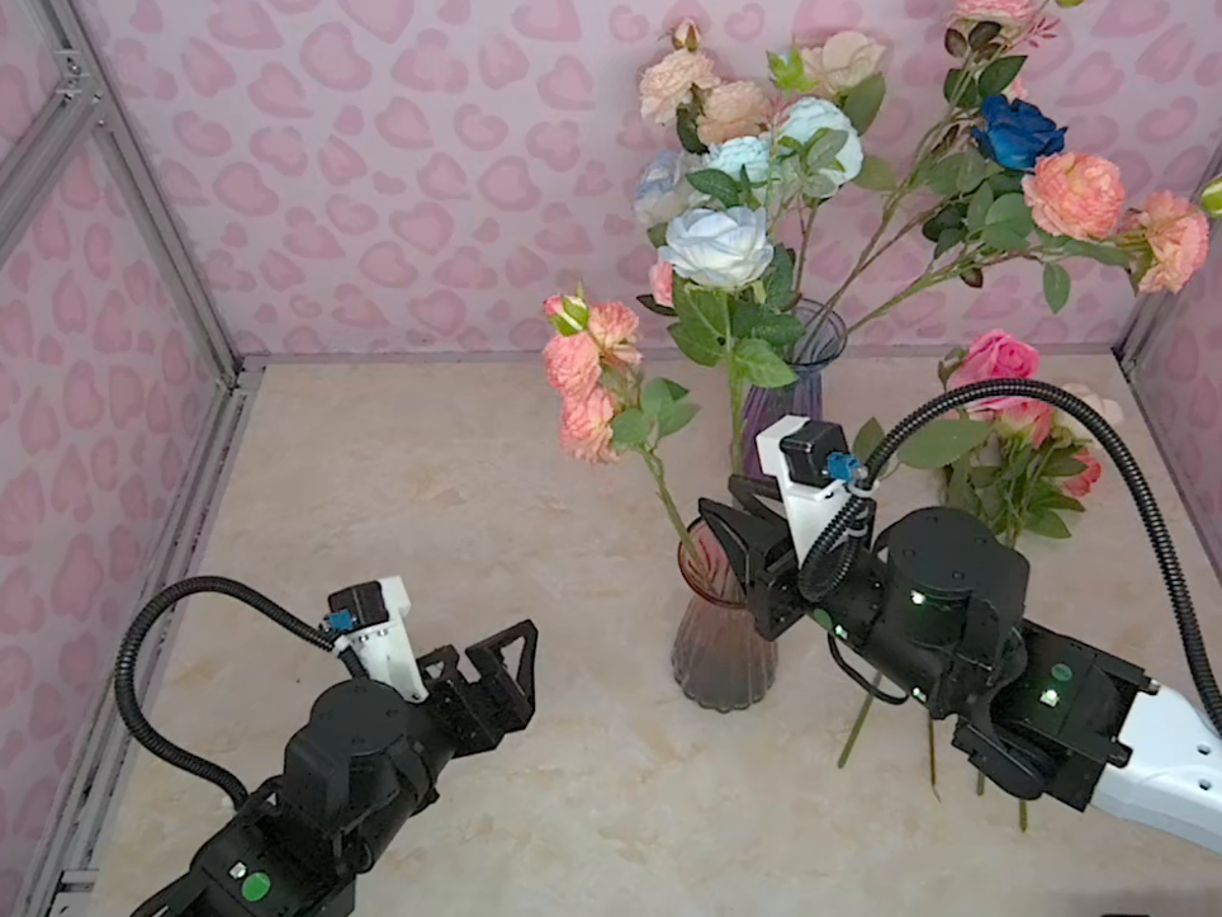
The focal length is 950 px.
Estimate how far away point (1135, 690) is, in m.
0.508
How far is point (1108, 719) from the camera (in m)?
0.499
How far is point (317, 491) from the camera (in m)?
1.109
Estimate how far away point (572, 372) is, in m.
0.670
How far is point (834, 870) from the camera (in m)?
0.832
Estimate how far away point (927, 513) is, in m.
0.521
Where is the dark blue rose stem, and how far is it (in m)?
(1022, 138), 0.748 m
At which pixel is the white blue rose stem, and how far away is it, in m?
(662, 192), 0.825 m
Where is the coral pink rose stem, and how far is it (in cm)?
(1079, 218), 69.2 cm
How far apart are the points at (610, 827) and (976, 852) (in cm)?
32.8
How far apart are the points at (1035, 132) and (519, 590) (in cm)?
65.6
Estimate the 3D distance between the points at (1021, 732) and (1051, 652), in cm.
5.2
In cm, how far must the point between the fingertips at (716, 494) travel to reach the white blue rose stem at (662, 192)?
29.6
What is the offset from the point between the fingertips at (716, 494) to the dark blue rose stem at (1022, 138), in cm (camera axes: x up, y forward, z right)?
27.6, 7.0, 24.7
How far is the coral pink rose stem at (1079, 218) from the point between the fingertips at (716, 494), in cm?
33.3
